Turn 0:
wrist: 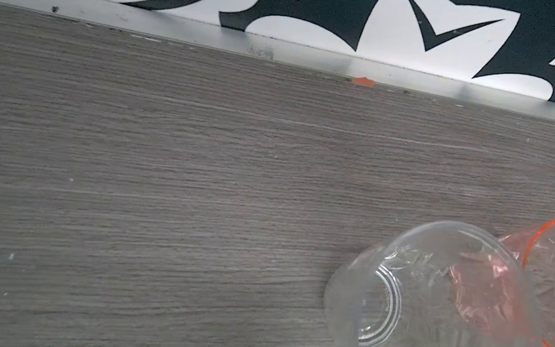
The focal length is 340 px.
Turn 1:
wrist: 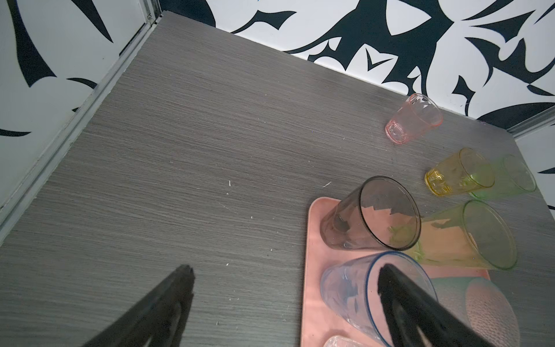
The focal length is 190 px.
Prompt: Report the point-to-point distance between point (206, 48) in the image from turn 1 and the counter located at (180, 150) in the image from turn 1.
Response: 262 mm

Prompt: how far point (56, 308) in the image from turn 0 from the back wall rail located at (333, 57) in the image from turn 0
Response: 272 mm

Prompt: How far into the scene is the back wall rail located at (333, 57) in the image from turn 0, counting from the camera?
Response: 321 mm

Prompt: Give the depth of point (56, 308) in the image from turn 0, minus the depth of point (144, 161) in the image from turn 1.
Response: -65 mm

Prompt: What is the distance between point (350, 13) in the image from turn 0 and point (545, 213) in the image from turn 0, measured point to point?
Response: 249 mm

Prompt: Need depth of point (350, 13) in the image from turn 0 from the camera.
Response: 285 mm

